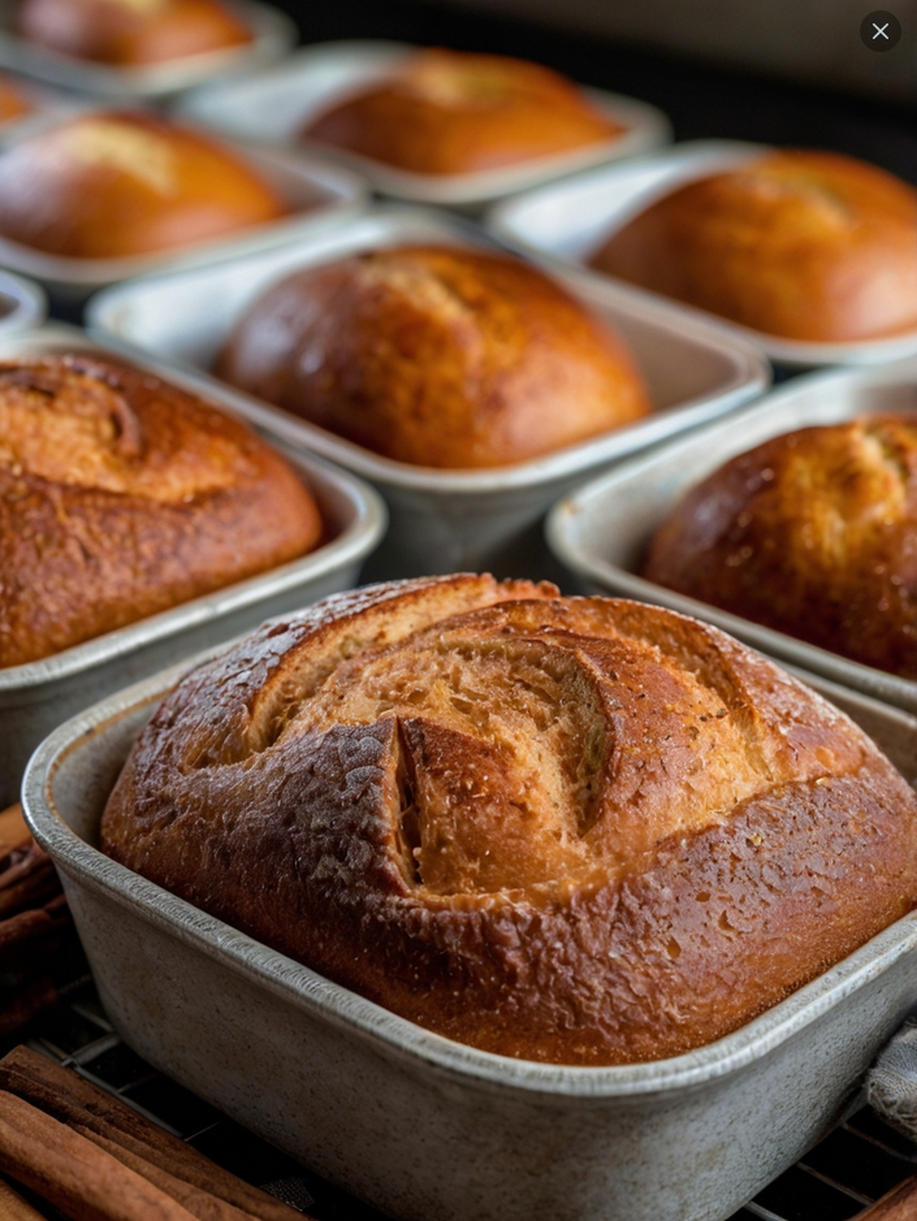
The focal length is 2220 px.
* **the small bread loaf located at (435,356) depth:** 0.507 meters
